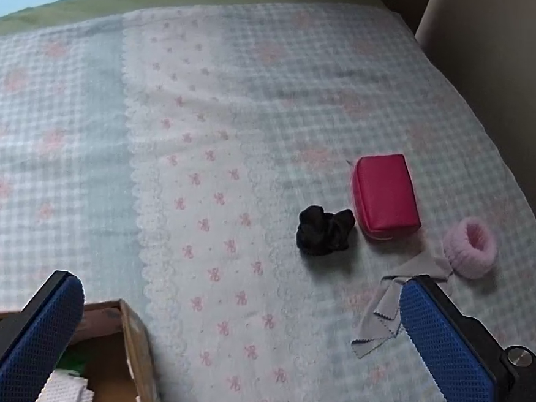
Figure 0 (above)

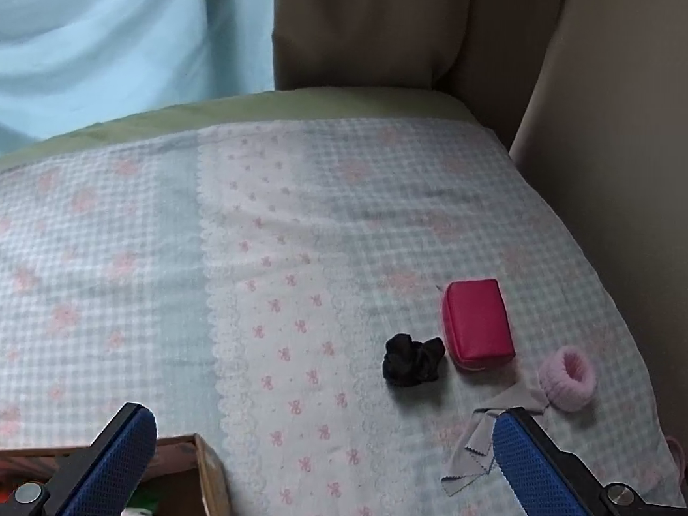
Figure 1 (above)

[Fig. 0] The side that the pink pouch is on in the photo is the right.
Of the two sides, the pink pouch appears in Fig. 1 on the right.
